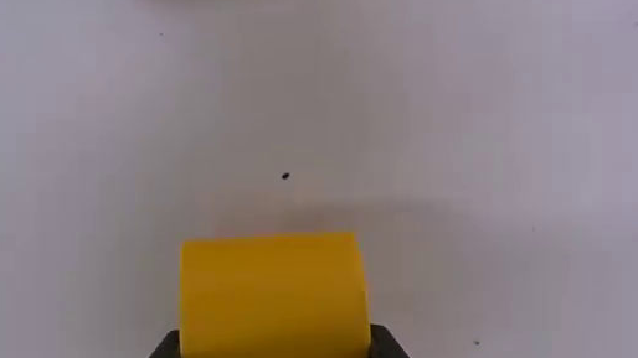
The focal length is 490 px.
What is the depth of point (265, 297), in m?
0.082
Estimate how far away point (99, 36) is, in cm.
9.5
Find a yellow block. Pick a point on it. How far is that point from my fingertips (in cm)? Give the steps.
Where the fingertips would meet: pixel (279, 356), depth ≈ 9.5 cm
Yellow block: pixel (276, 333), depth ≈ 8.0 cm
Ahead = object depth - fingertip depth = 8.0 - 9.5 = -1.5 cm
Right of the fingertips ≈ -0.1 cm
Down from the fingertips ≈ -0.9 cm
Straight-line distance = √(ahead² + right² + down²) = √((-1.5)² + (-0.1)² + (-0.9)²) = 1.8 cm
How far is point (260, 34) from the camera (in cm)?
9.6
